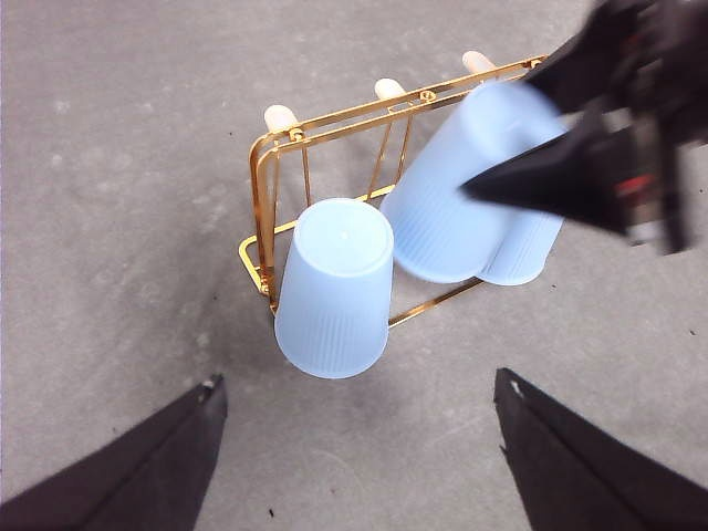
end effector approach distance the blue cup at x=335, y=292 (millimeters): 150
the blue cup at x=335, y=292 L/R of the jaws: left
